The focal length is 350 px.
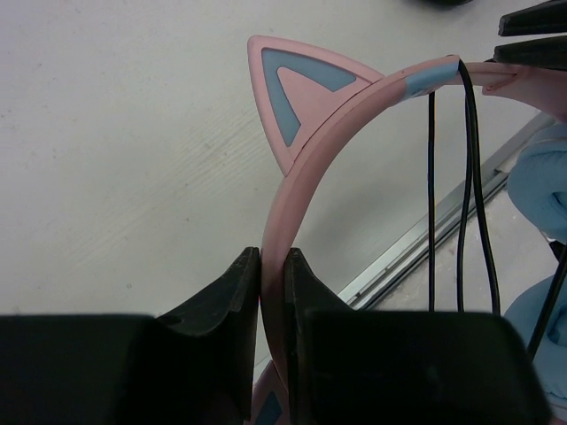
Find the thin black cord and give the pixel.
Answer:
(431, 195)

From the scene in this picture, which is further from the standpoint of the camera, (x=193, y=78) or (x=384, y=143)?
(x=384, y=143)

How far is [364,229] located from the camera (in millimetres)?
382

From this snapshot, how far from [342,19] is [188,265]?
12.42 inches

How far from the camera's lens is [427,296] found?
15.21 inches

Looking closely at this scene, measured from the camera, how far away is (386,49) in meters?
0.390

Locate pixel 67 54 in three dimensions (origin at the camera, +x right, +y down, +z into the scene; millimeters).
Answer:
(-212, -158, 332)

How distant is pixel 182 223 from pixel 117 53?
18.1 centimetres

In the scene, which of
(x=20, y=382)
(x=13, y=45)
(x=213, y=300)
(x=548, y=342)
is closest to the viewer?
(x=20, y=382)

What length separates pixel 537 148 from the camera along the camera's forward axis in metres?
0.162

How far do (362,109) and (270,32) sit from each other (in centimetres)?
28.6

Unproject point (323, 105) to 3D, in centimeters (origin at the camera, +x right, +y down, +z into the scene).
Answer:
(1.5, -4.4, 13.6)

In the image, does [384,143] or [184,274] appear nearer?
[184,274]

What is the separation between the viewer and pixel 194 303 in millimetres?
87

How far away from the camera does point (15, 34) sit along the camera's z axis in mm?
325

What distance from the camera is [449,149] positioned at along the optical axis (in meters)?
0.402

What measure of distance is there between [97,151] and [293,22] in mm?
245

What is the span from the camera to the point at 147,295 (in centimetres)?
34.1
